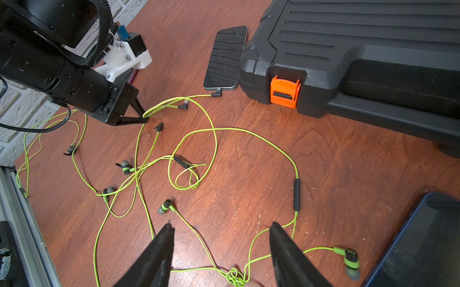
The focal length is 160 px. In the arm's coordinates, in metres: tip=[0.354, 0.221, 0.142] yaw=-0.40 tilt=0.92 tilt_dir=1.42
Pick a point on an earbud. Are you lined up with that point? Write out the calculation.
Earbud: at (72, 147)
Spot straight below the gripper: (253, 224)
Error right in the picture ≈ -0.394 m
Error up in the picture ≈ 0.138 m
Picture right, in the arm's axes = (cos(yaw), sin(yaw)) = (cos(-0.40), sin(-0.40)) = (0.921, -0.389)
Picture up, in the arm's axes = (-sin(yaw), cos(yaw)) = (0.389, 0.921)
Move = error right × picture right + error up × picture up = -0.394 × (0.921, -0.389) + 0.138 × (0.389, 0.921) = (-0.309, 0.280) m
Goal = tip + move = (0.354, 0.221) + (-0.309, 0.280) = (0.045, 0.501) m
Length of the move = √((-0.309)² + 0.280²) = 0.417 m
Lined up (within 0.02 m)? 0.417 ≥ 0.02, so no
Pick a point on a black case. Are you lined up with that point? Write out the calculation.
Black case: at (371, 56)
Spot straight below the gripper: (253, 224)
Error right in the picture ≈ 0.138 m
Error up in the picture ≈ 0.146 m
Picture right, in the arm's axes = (cos(yaw), sin(yaw)) = (cos(-0.40), sin(-0.40)) = (0.921, -0.389)
Picture up, in the arm's axes = (-sin(yaw), cos(yaw)) = (0.389, 0.921)
Move = error right × picture right + error up × picture up = 0.138 × (0.921, -0.389) + 0.146 × (0.389, 0.921) = (0.184, 0.081) m
Goal = tip + move = (0.354, 0.221) + (0.184, 0.081) = (0.538, 0.302) m
Length of the move = √(0.184² + 0.081²) = 0.201 m
Lined up (within 0.02 m)? 0.201 ≥ 0.02, so no
